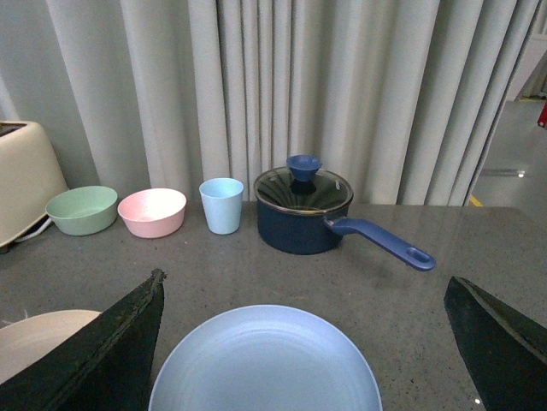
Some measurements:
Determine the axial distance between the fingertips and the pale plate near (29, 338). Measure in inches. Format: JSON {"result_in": 7.4}
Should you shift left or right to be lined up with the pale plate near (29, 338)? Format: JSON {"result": "left"}
